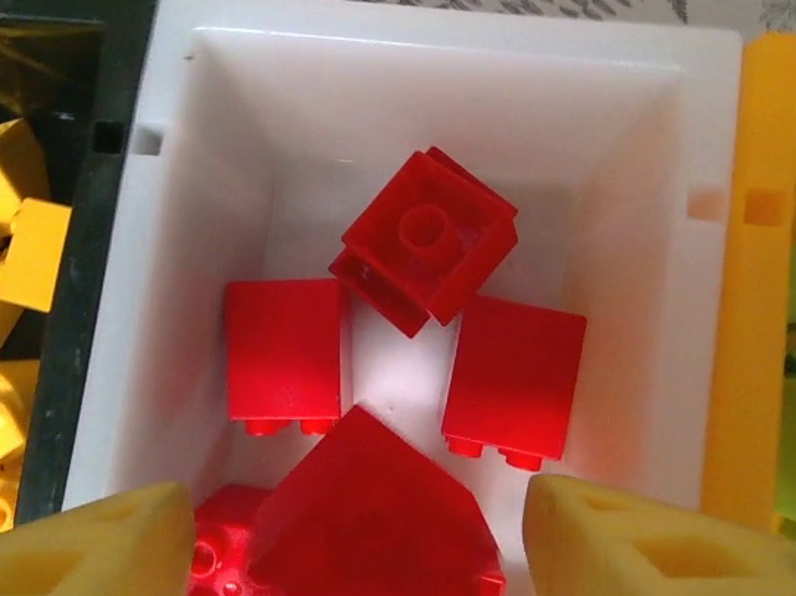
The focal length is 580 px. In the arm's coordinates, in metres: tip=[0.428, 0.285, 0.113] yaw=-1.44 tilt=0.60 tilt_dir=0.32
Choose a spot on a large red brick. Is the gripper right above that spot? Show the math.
Large red brick: at (370, 537)
Where the gripper would land: (393, 440)
Gap right in the picture ≈ 0.000 m
Gap up in the picture ≈ -0.009 m
Picture right, in the arm's axes = (cos(yaw), sin(yaw)) = (cos(-1.44), sin(-1.44)) = (0.130, -0.991)
Picture up, in the arm's axes = (-sin(yaw), cos(yaw)) = (0.991, 0.130)
Move = gap right × picture right + gap up × picture up = 0.000 × (0.130, -0.991) + (-0.009) × (0.991, 0.130) = (-0.009, -0.001) m
Target = tip + move = (0.428, 0.285) + (-0.009, -0.001) = (0.419, 0.284) m
Length of the move = √((-0.009)² + (-0.001)²) = 0.009 m
Lined up (within 0.02 m)? 0.009 < 0.02, so yes
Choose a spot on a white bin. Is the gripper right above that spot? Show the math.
White bin: at (244, 94)
Where the gripper would land: (393, 440)
Gap right in the picture ≈ -0.032 m
Gap up in the picture ≈ 0.092 m
Picture right, in the arm's axes = (cos(yaw), sin(yaw)) = (cos(-1.44), sin(-1.44)) = (0.130, -0.991)
Picture up, in the arm's axes = (-sin(yaw), cos(yaw)) = (0.991, 0.130)
Move = gap right × picture right + gap up × picture up = -0.032 × (0.130, -0.991) + 0.092 × (0.991, 0.130) = (0.087, 0.044) m
Target = tip + move = (0.428, 0.285) + (0.087, 0.044) = (0.515, 0.329) m
Length of the move = √(0.087² + 0.044²) = 0.097 m
Lined up (within 0.02 m)? 0.097 ≥ 0.02, so no
